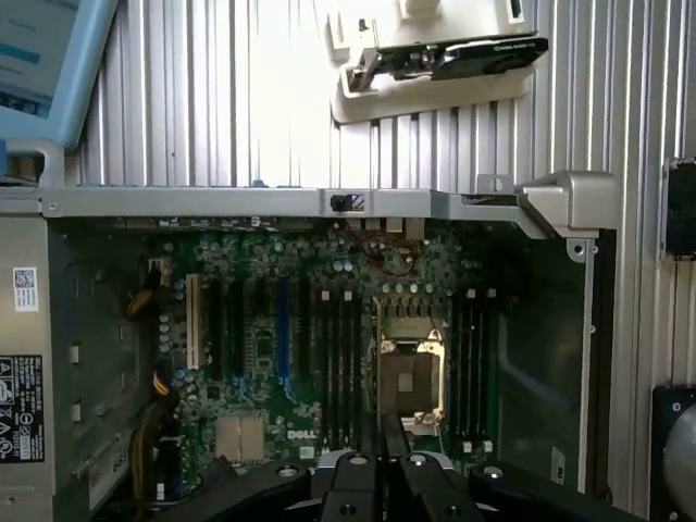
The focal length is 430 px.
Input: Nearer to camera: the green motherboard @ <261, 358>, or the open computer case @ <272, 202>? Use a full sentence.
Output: Comparing the green motherboard @ <261, 358> and the open computer case @ <272, 202>, the smaller distance from the camera belongs to the open computer case.
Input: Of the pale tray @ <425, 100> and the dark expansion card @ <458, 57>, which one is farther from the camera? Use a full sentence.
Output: Checking the dark expansion card @ <458, 57> against the pale tray @ <425, 100>, the farther from the camera turns out to be the pale tray.
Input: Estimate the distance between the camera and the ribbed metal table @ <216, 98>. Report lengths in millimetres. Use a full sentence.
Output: The camera is separated from the ribbed metal table @ <216, 98> by 407 mm.
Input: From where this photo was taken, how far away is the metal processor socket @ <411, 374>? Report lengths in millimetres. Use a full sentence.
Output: In camera coordinates, the metal processor socket @ <411, 374> has a depth of 414 mm.
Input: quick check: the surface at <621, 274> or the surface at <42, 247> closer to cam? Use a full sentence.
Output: Out of the surface at <621, 274> and the surface at <42, 247>, closest to the camera is the surface at <42, 247>.
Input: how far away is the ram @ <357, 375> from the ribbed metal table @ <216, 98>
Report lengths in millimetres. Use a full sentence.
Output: Going straight from the ribbed metal table @ <216, 98> to the ram @ <357, 375> covers 297 mm.
